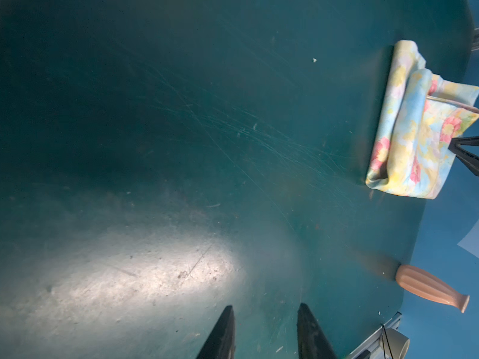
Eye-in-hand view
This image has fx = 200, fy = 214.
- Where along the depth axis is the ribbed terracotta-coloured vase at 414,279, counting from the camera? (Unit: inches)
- About 18.7 in.
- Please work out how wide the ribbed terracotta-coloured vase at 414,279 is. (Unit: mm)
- About 51 mm.
